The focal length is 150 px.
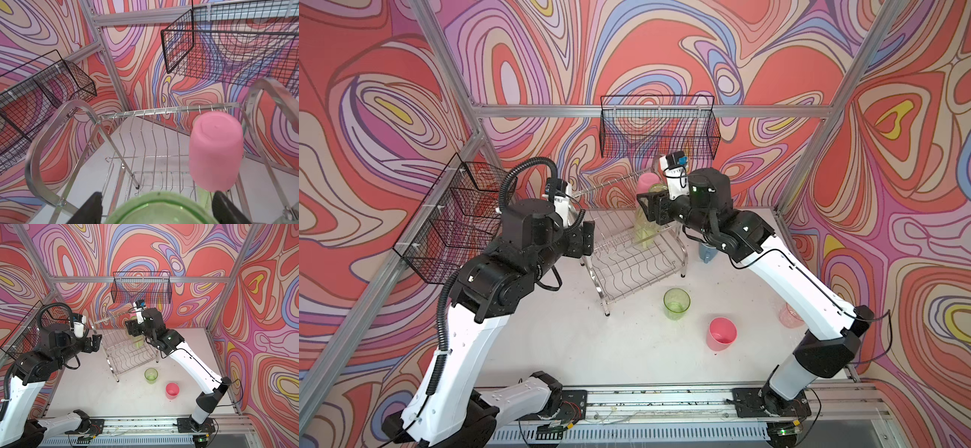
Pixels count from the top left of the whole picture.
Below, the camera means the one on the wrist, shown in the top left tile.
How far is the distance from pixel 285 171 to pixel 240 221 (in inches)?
24.08

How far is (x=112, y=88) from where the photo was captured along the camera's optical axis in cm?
79.2

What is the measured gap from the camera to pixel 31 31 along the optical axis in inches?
19.18

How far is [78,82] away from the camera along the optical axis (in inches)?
23.37

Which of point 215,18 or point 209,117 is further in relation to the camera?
point 215,18

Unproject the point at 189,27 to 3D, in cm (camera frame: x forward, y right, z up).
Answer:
(41.0, 11.1, 22.1)

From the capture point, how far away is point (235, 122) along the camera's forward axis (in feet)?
0.602

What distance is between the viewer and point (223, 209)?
76 mm

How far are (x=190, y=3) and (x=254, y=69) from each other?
244mm

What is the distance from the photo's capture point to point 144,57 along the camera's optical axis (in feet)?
1.979

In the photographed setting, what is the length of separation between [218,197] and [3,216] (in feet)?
2.588

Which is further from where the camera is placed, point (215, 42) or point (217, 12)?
point (215, 42)

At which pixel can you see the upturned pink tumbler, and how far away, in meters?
(214,151), 0.172 meters

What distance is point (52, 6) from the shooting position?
515 mm

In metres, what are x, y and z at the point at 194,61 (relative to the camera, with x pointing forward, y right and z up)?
(0.488, 0.151, 0.157)

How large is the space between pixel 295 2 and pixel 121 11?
1.574ft

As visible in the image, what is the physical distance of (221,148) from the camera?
169 millimetres

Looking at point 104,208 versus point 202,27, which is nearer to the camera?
point 202,27
